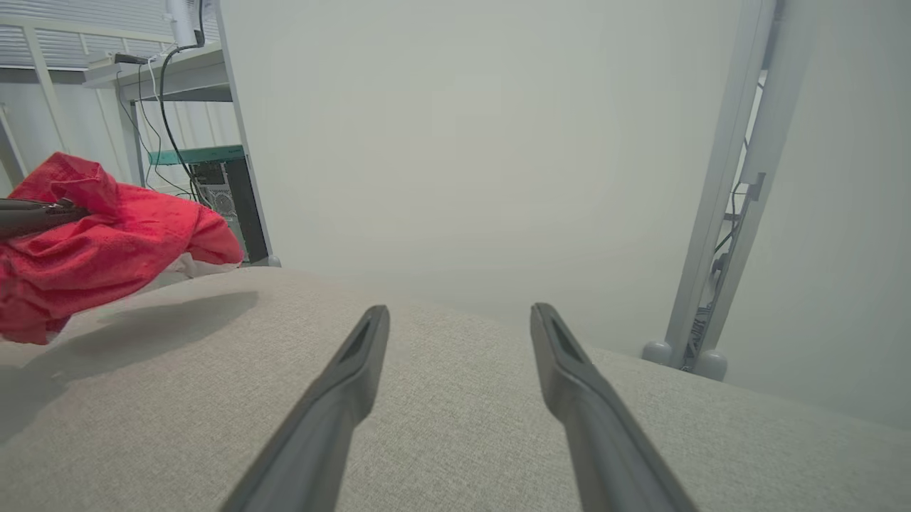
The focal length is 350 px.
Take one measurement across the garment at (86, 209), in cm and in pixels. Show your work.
Actual size ≈ 12.1 cm
Opposite edges: (64, 154), (122, 296)
Apparent size = √((122 − 64)² + (296 − 154)²) = 153 px
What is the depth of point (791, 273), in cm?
44.3
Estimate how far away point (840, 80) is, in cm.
36.4
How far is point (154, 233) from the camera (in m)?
0.30
